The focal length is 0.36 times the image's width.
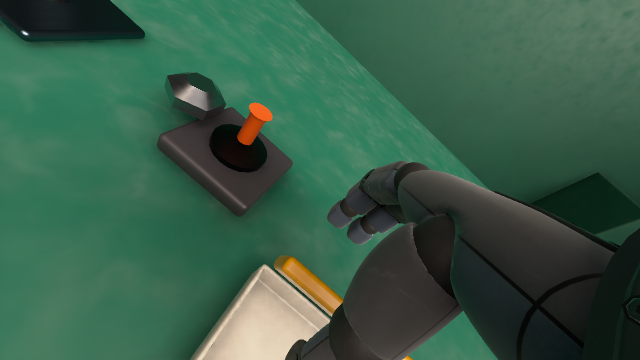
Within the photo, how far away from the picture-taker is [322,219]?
0.265 meters

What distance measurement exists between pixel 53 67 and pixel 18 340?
0.189 m

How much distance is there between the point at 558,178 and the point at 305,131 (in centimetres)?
177.7

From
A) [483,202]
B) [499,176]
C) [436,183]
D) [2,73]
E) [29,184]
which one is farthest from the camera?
[499,176]

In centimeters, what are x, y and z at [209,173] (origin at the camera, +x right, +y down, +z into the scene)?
(-8.7, -0.5, 19.3)

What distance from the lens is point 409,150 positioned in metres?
0.563

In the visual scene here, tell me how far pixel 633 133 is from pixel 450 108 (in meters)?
0.841

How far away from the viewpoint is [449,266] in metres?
0.061

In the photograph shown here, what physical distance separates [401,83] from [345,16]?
0.502m

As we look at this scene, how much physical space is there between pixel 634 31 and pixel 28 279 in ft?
6.225

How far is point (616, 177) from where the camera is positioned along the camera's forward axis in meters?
1.330

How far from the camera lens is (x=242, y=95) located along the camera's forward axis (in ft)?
1.011

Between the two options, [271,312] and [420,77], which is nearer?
[271,312]

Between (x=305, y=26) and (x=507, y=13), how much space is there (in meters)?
1.139

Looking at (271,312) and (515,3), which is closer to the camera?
(271,312)

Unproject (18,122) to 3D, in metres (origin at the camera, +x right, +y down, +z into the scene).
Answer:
(-0.189, -0.036, 0.154)

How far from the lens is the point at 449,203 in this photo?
72 millimetres

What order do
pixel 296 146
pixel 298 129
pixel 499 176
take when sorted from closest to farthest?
pixel 296 146 → pixel 298 129 → pixel 499 176

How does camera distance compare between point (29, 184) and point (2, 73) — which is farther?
point (2, 73)

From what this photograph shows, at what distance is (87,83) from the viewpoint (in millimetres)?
196

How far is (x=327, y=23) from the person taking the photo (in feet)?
4.800

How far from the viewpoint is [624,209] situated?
112.0cm

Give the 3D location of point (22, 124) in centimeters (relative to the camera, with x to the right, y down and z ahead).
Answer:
(-18.7, -3.5, 15.5)
